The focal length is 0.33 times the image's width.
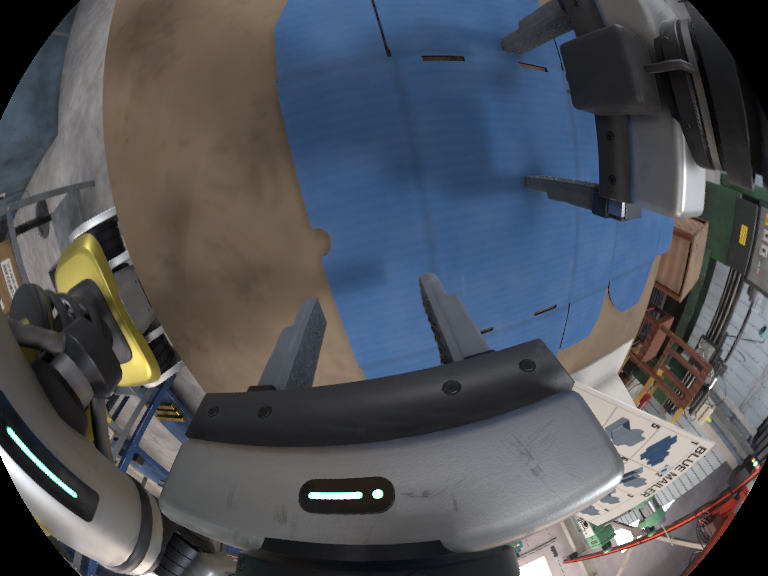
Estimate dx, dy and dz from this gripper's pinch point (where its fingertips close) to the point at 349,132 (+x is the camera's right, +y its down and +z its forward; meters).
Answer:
(-0.014, -0.106, -0.015)

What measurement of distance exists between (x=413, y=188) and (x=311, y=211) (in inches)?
2.73

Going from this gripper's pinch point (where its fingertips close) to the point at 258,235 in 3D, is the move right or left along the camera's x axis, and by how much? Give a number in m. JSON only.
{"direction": "left", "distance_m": 0.081}

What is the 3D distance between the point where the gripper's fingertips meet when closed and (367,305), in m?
0.040

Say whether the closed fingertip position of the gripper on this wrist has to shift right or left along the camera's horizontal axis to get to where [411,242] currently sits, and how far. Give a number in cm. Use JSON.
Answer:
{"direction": "right", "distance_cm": 2.7}

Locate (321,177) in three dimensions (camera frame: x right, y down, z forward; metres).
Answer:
(-0.040, -0.071, 0.148)

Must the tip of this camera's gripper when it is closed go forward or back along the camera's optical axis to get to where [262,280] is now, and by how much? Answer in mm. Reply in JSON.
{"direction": "forward", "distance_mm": 23}

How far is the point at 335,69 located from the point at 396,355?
22.7cm

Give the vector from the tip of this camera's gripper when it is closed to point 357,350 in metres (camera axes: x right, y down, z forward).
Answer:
(-0.014, 0.046, 0.057)

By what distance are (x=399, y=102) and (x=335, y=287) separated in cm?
13.7

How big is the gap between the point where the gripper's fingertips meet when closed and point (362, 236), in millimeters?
46

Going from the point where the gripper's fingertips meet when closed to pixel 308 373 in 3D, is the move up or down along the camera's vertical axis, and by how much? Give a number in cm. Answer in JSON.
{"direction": "down", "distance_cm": 3.2}

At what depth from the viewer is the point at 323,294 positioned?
0.187m

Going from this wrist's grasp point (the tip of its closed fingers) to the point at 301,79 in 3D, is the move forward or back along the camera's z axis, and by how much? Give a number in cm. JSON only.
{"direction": "back", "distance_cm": 3.6}

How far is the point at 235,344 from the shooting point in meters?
0.196

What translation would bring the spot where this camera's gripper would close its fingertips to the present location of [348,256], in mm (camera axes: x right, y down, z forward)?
(-17, -29, 21)

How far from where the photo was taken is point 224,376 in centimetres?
21.1

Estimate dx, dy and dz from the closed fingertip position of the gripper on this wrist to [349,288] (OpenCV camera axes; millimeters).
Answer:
(-17, -7, 32)

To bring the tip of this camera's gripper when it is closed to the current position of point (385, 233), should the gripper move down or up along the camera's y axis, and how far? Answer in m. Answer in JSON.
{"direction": "up", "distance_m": 0.045}

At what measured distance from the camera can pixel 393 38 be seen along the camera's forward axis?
4.31 inches
